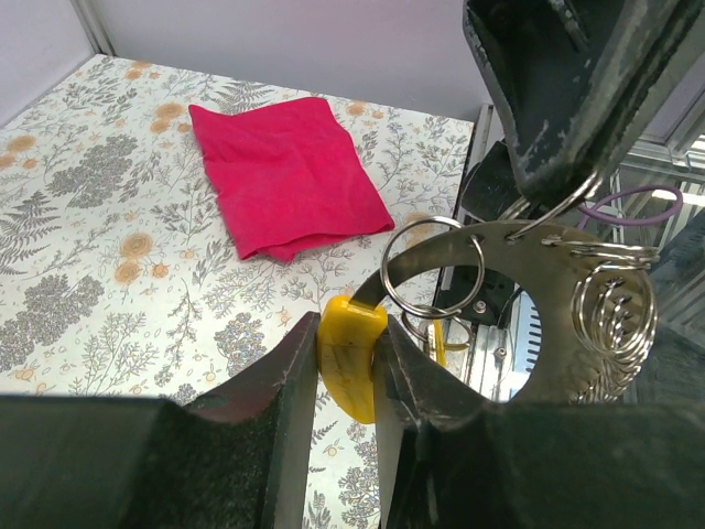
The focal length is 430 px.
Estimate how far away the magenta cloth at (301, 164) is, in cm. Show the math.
Actual size ≈ 19.9 cm
Endpoints: (217, 190), (353, 148)
Size in the image = sqrt((353 - 217)^2 + (190 - 148)^2) = 142 px
Distance from the camera = focal length * actual size / size in the image = 430 * 19.9 / 142 = 60.3 cm
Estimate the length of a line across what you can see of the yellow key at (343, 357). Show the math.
Actual size ≈ 1.6 cm
Endpoints: (318, 354), (371, 362)
Size in the image = sqrt((371 - 318)^2 + (362 - 354)^2) = 54 px
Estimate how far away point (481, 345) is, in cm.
45.4
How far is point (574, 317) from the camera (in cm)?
11.1
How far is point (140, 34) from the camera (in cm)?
79.0
